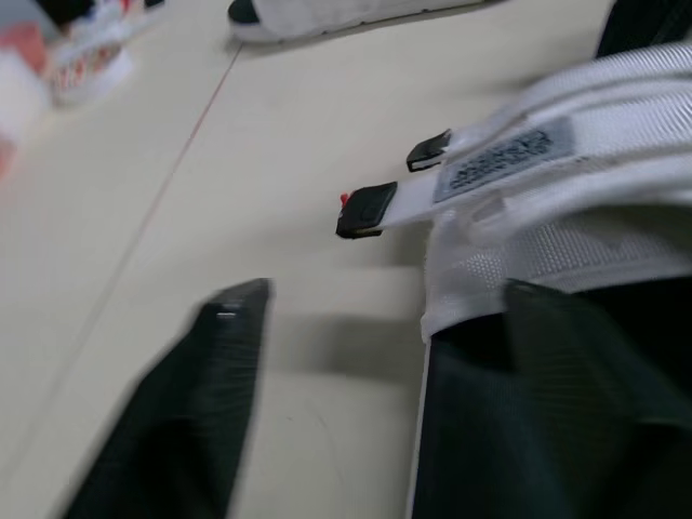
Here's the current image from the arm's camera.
How far back from the lens is pixel (134, 32)? A rough figure will do.
Answer:
519 millimetres
Estimate depth: pixel (217, 93). A rough figure will do.
Answer:
355 millimetres
Need depth of pixel (294, 21) from the camera. A rough figure will do.
Answer:
342 millimetres
